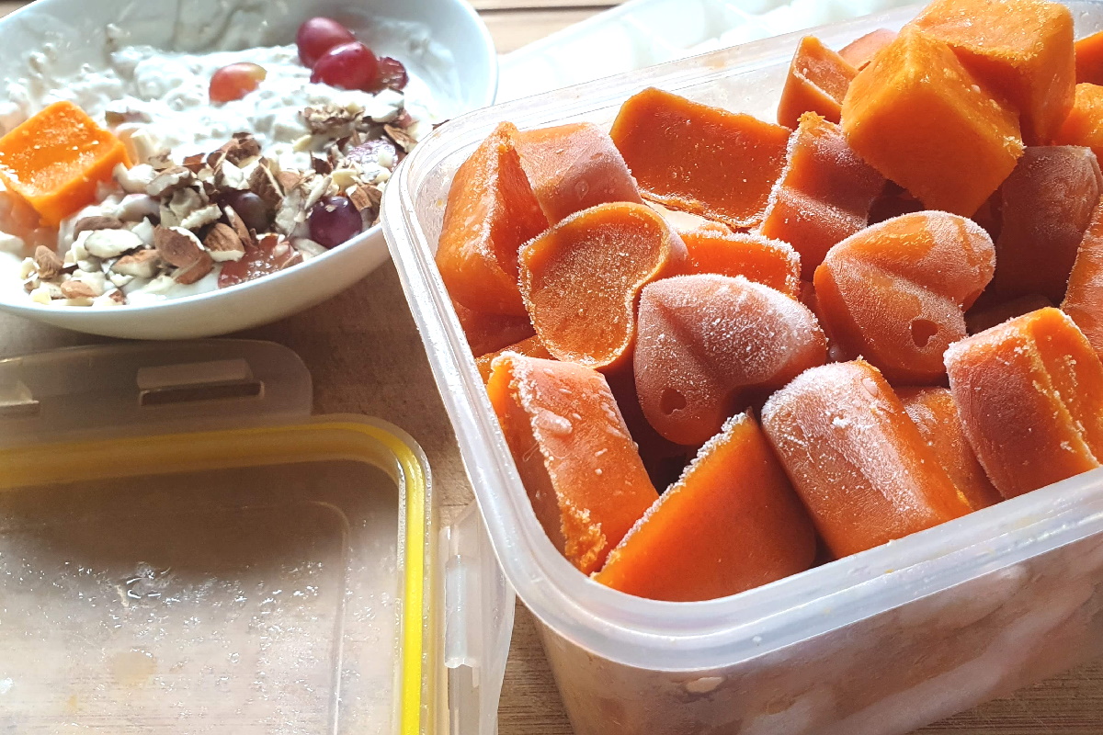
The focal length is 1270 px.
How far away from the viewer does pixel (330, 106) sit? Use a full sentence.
The distance from the camera to pixel (330, 106) comes out to 38.8 cm.
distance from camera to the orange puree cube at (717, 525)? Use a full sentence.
Relative to the camera, the orange puree cube at (717, 525) sits at a depth of 22.1 cm.
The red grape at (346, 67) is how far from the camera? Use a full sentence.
Relative to the camera, the red grape at (346, 67) sits at a depth of 39.9 cm.
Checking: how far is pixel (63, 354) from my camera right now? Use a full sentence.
Looking through the camera, pixel (63, 354) is about 34.6 cm away.
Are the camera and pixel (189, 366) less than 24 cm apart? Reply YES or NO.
NO
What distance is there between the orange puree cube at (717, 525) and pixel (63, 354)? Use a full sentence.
Taking depth into account, the orange puree cube at (717, 525) and pixel (63, 354) are 20.6 cm apart.
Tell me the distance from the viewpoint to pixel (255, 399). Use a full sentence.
In camera coordinates, pixel (255, 399) has a depth of 33.9 cm.
